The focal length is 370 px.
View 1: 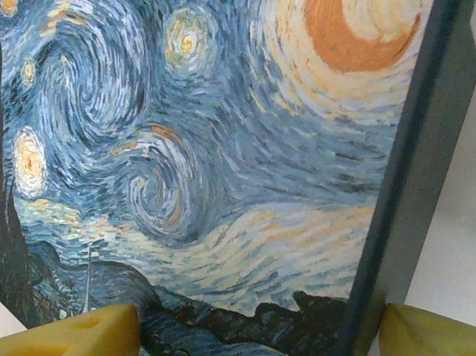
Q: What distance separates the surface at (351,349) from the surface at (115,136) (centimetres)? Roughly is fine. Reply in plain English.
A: approx 7 cm
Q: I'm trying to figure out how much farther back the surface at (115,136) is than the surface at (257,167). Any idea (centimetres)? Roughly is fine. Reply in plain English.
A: Roughly 2 cm farther from the camera.
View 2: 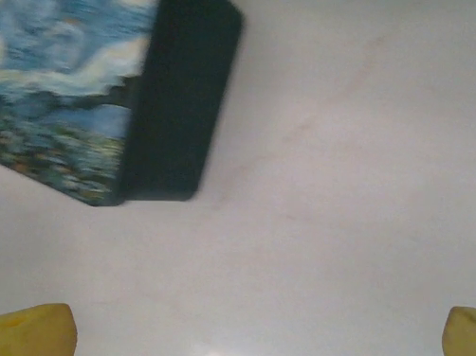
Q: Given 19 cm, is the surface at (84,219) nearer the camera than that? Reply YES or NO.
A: NO.
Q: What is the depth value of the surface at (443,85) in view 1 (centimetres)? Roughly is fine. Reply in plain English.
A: Looks like 6 cm.
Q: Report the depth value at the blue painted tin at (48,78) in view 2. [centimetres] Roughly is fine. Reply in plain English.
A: Roughly 19 cm from the viewpoint.
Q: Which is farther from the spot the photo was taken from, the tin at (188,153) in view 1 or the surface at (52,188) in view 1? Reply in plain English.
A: The farther one is the surface at (52,188) in view 1.
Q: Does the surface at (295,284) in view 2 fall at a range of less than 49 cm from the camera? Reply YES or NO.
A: YES.
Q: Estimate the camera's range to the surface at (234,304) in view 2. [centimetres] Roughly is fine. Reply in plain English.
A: Roughly 22 cm.
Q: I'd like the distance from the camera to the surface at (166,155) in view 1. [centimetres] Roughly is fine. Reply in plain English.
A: About 9 cm from the camera.
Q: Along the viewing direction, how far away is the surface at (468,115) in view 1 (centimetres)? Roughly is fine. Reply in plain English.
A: Estimated at 11 cm.
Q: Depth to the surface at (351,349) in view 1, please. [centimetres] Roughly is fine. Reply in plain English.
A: Looks like 7 cm.
